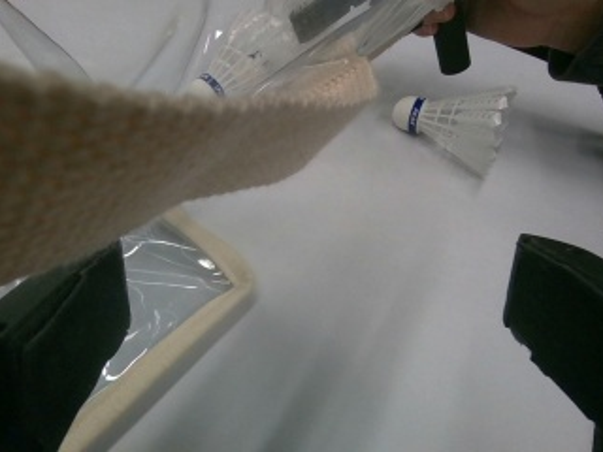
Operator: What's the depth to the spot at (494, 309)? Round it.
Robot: Around 0.21 meters.
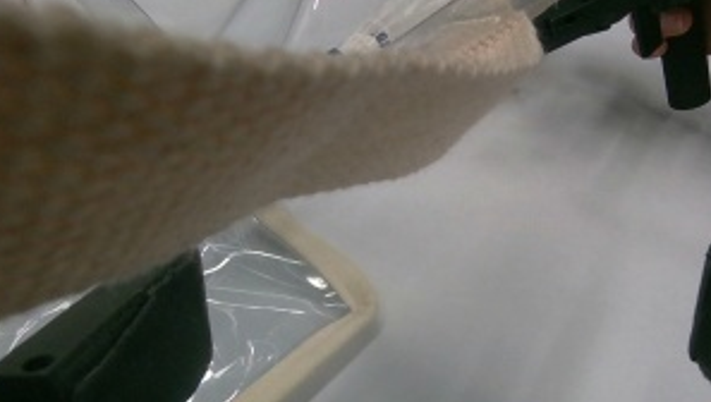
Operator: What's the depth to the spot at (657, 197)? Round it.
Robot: Around 0.25 meters.
